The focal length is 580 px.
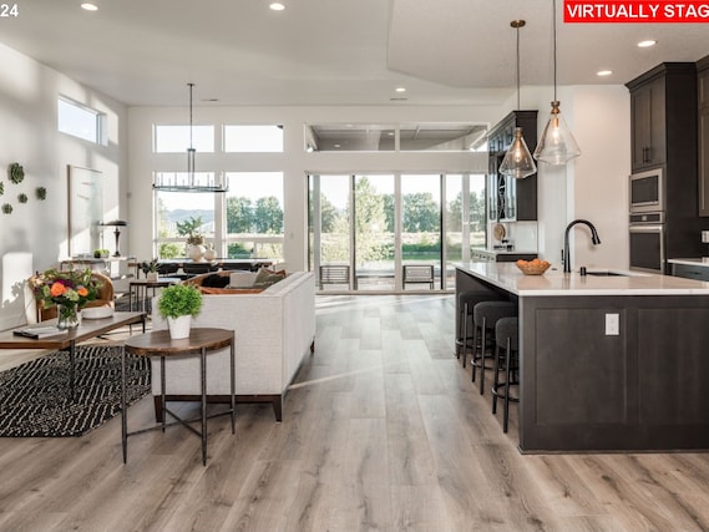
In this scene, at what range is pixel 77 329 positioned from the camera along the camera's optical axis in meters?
4.31

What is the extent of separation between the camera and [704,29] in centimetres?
473

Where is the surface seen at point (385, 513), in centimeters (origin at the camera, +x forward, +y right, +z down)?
(233, 13, 99)

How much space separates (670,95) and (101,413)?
5790 millimetres

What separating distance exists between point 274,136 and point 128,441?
8.01 meters

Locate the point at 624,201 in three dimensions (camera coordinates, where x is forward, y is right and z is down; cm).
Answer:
(657, 306, -73)

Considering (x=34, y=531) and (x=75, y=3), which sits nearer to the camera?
(x=34, y=531)

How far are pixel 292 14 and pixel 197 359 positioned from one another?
3910 millimetres

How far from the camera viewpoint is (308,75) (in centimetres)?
828

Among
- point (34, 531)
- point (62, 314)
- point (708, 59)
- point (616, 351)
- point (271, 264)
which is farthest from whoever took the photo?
point (271, 264)

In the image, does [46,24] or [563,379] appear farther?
[46,24]

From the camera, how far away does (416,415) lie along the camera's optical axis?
3625 mm

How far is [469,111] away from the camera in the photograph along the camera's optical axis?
1036 centimetres

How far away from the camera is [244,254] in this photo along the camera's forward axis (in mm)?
10590

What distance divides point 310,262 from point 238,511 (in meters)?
8.37

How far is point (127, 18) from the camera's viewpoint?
604 cm

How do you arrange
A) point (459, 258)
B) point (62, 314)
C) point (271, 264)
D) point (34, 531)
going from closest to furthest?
point (34, 531) → point (62, 314) → point (271, 264) → point (459, 258)

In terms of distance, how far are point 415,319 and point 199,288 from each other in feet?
13.7

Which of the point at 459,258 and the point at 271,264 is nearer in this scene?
the point at 271,264

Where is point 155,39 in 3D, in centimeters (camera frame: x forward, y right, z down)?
(671, -229, -261)

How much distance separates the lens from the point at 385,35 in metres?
6.52

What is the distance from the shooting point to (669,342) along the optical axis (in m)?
2.99

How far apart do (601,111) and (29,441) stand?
626 centimetres
